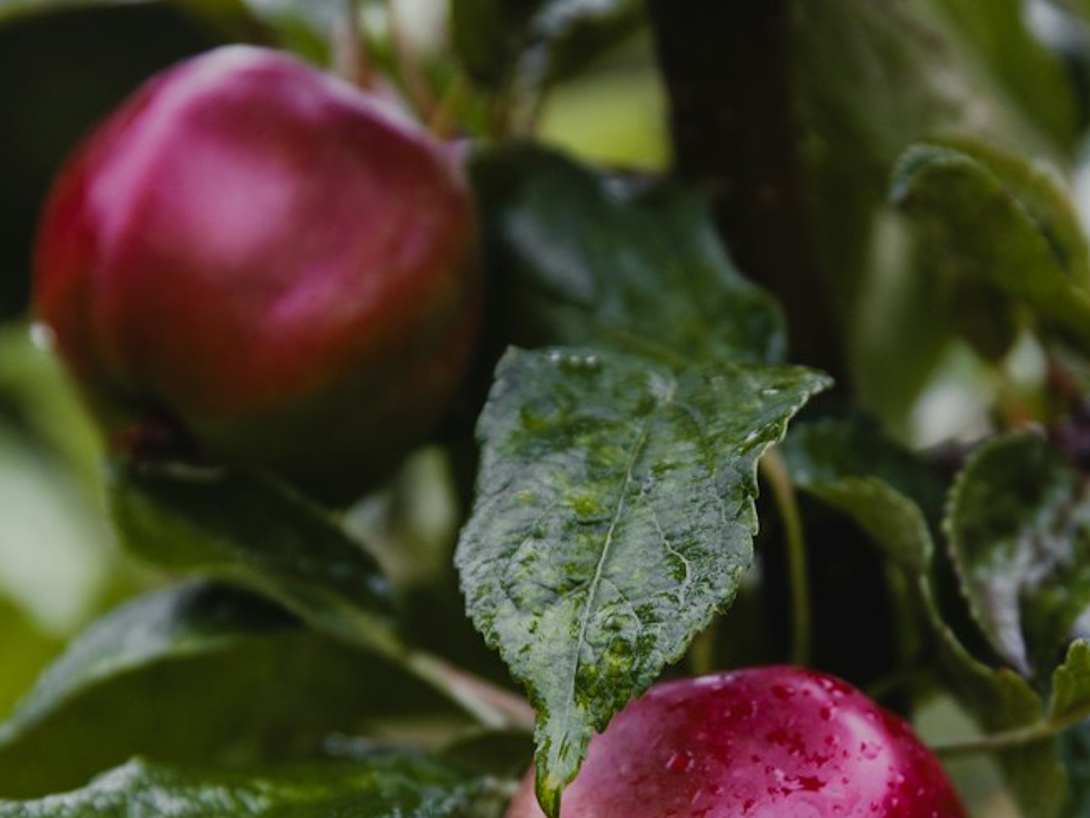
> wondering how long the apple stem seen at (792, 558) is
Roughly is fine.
1 in.
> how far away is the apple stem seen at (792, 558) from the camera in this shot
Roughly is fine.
17 in.
